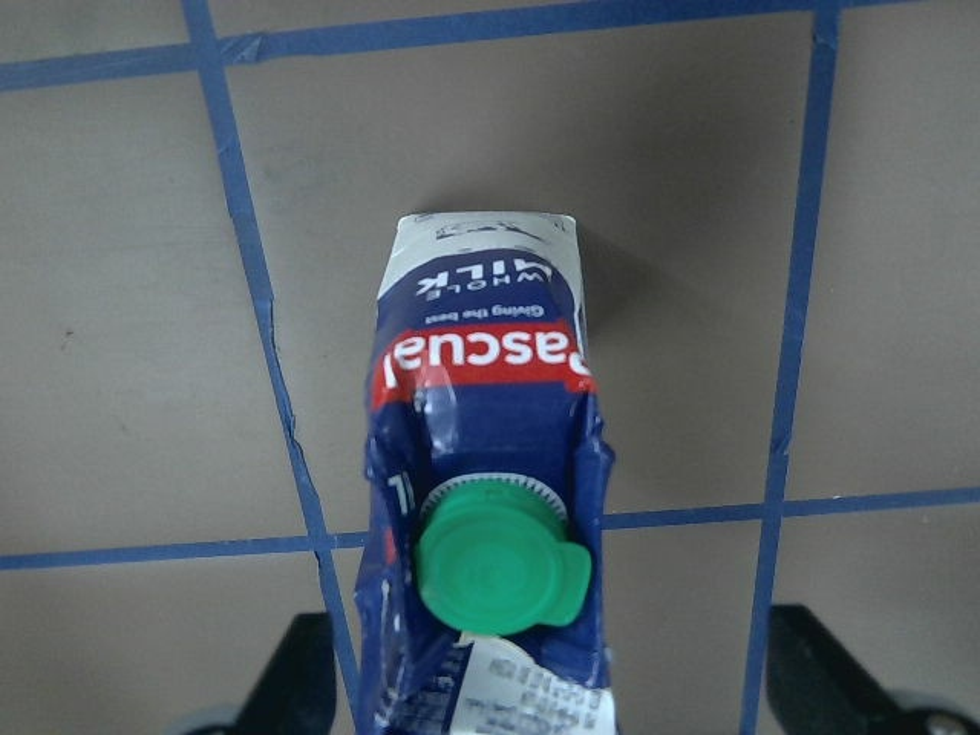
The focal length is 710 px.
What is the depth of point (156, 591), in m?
0.39
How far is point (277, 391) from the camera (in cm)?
33.8
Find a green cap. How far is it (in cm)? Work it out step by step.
Position in the image: (498, 570)
Opposite edges: (415, 557), (590, 557)
Size in the image = 590 - 415 = 175 px
Actual size ≈ 3.5 cm
Depth = focal length * actual size / size in the image = 710 * 3.5 / 175 = 14.2 cm
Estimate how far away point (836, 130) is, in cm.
28.7
